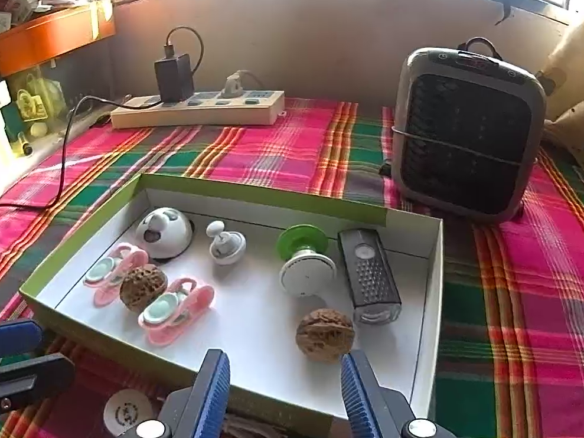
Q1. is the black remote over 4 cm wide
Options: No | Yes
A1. No

